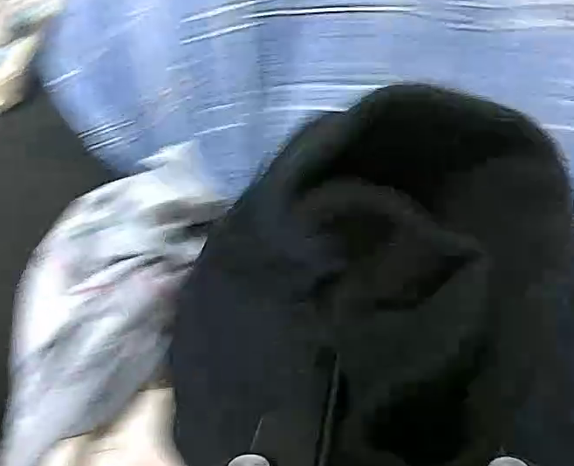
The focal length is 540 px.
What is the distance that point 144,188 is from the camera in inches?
16.22

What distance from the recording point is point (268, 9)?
34.8 cm

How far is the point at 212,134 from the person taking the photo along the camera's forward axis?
0.40 m

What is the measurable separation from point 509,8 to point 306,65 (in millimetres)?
142

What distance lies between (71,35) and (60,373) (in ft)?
0.89

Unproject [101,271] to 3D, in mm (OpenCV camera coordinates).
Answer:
(-138, 28, 381)

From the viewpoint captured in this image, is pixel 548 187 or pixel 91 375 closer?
pixel 548 187

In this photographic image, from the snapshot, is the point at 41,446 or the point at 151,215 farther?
the point at 151,215

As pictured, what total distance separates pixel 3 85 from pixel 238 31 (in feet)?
0.73

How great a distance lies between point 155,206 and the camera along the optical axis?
402 mm

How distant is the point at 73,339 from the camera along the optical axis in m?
0.34

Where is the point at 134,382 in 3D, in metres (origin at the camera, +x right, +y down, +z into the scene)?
(-0.105, 0.100, 0.344)

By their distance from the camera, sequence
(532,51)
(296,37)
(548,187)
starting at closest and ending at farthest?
(548,187) < (532,51) < (296,37)

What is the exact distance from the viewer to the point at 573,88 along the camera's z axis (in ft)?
0.99

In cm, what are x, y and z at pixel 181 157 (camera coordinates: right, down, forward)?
(-8.4, -5.9, 41.6)

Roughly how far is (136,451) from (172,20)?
0.30 meters

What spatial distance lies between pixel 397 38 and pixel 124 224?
9.40 inches

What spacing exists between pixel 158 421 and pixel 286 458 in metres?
0.28

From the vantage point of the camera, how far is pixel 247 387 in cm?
16.2

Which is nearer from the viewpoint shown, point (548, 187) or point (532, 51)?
point (548, 187)

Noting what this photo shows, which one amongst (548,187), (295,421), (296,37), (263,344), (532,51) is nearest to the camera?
(295,421)

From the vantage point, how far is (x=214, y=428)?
6.43 inches

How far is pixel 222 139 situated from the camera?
1.309 feet
